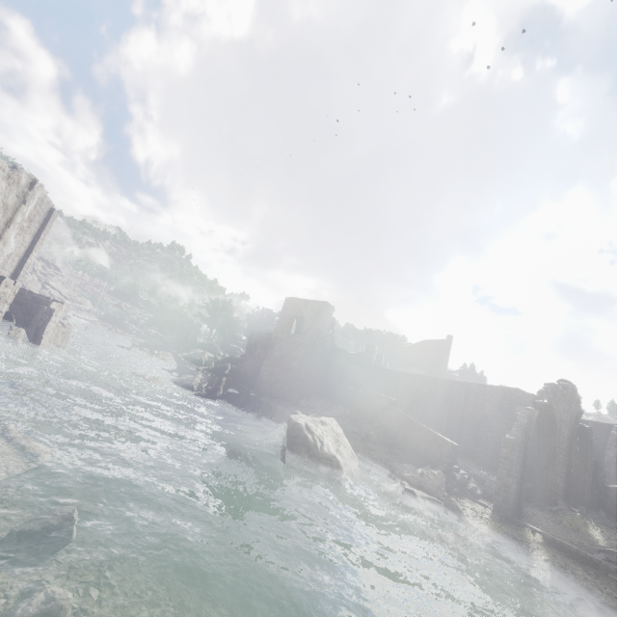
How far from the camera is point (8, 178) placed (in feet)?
57.6

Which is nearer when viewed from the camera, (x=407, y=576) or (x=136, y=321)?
(x=407, y=576)

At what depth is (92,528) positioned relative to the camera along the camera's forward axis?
7.40 m

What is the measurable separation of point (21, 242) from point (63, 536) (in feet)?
80.1

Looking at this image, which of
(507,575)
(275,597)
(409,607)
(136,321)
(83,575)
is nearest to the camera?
(83,575)

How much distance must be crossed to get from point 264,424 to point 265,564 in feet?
51.1

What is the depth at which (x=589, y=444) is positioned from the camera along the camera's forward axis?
2116 cm

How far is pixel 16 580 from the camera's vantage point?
5246mm

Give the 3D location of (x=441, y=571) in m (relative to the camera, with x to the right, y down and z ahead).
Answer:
(4.61, 9.13, 10.73)

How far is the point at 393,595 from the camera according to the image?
9.18m

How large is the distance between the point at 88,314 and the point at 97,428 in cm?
4864

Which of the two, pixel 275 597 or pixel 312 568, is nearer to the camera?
pixel 275 597

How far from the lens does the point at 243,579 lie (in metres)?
7.95

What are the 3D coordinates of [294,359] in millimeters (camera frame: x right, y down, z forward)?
(-1502, 5440, 33156)

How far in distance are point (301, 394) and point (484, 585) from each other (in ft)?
72.1

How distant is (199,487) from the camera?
1213cm

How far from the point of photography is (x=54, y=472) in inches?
348

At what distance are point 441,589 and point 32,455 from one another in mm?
13135

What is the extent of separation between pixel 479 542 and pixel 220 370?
3178 cm

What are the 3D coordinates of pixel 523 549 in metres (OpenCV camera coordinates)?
(9.00, 10.05, 12.89)

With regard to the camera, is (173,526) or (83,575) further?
(173,526)

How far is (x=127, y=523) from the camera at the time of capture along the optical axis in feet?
26.6

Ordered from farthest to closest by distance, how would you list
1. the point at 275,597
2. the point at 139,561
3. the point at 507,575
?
1. the point at 507,575
2. the point at 275,597
3. the point at 139,561
